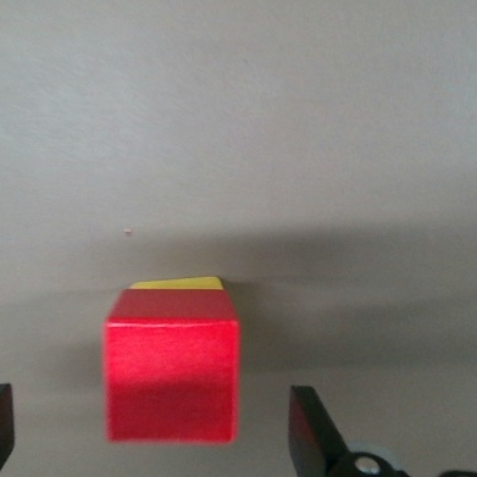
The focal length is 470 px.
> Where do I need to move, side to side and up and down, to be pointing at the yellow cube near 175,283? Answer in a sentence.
In the plane at right angles to the fingers, the tool must move to align with the yellow cube near 175,283 by 0.2in to the right and 0.6in up.
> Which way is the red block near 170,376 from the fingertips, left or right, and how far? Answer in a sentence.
With respect to the gripper tips, the lateral displacement of the red block near 170,376 is 0.2in to the right.
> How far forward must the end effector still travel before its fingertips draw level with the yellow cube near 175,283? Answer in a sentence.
Projected onto the approach axis, the distance from the fingertips to the yellow cube near 175,283 comes to 4.2in.
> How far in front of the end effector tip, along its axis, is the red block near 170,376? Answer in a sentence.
In the gripper's forward direction, the gap from the tips to the red block near 170,376 measures 0.7in.
